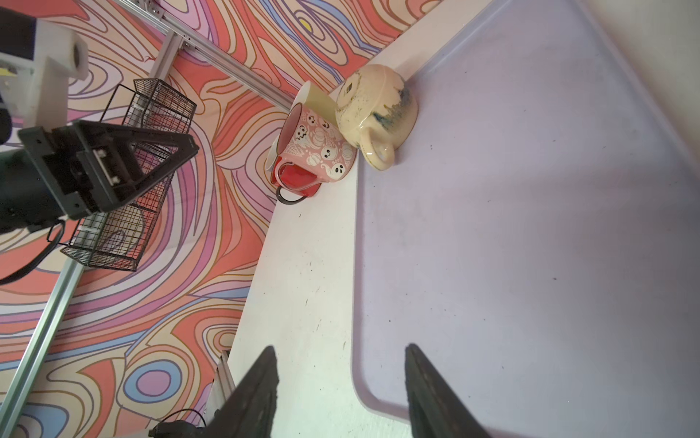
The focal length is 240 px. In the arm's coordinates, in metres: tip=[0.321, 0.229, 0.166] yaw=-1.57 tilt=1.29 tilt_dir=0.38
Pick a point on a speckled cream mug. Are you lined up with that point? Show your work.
Speckled cream mug: at (377, 105)
Where the gripper would land if it went straight down: (504, 379)
Gap right in the image ~ -0.011 m
Gap up in the image ~ 0.260 m
Image right, in the arm's axes = (cos(yaw), sin(yaw)) = (cos(-1.57), sin(-1.57)) = (0.001, -1.000)
Image up, in the arm's axes = (-sin(yaw), cos(yaw)) = (1.000, 0.001)
Move = gap right * image right + gap up * image up = -0.011 * (0.001, -1.000) + 0.260 * (1.000, 0.001) = (0.260, 0.011) m
New position = tip + move = (0.321, 0.229) + (0.260, 0.011) = (0.581, 0.240) m
Distance to move = sqrt(0.260**2 + 0.011**2) = 0.260 m
Lined up (within 0.02 m)? 0.260 >= 0.02, so no
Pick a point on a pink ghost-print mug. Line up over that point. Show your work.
Pink ghost-print mug: at (314, 148)
Where the gripper would land if it went straight down: (504, 379)
Gap right in the image ~ -0.136 m
Gap up in the image ~ 0.302 m
Image right, in the arm's axes = (cos(yaw), sin(yaw)) = (cos(-1.57), sin(-1.57)) = (0.001, -1.000)
Image up, in the arm's axes = (-sin(yaw), cos(yaw)) = (1.000, 0.001)
Move = gap right * image right + gap up * image up = -0.136 * (0.001, -1.000) + 0.302 * (1.000, 0.001) = (0.302, 0.136) m
New position = tip + move = (0.321, 0.229) + (0.302, 0.136) = (0.623, 0.365) m
Distance to move = sqrt(0.302**2 + 0.136**2) = 0.331 m
Lined up already (within 0.02 m)? 0.331 >= 0.02, so no
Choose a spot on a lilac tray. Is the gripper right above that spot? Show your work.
Lilac tray: at (528, 250)
Where the gripper would land if it went straight down: (504, 379)
Gap right in the image ~ 0.047 m
Gap up in the image ~ 0.074 m
Image right, in the arm's axes = (cos(yaw), sin(yaw)) = (cos(-1.57), sin(-1.57)) = (0.001, -1.000)
Image up, in the arm's axes = (-sin(yaw), cos(yaw)) = (1.000, 0.001)
Move = gap right * image right + gap up * image up = 0.047 * (0.001, -1.000) + 0.074 * (1.000, 0.001) = (0.074, -0.047) m
New position = tip + move = (0.321, 0.229) + (0.074, -0.047) = (0.395, 0.182) m
Distance to move = sqrt(0.074**2 + (-0.047)**2) = 0.088 m
Lined up (within 0.02 m)? 0.088 >= 0.02, so no
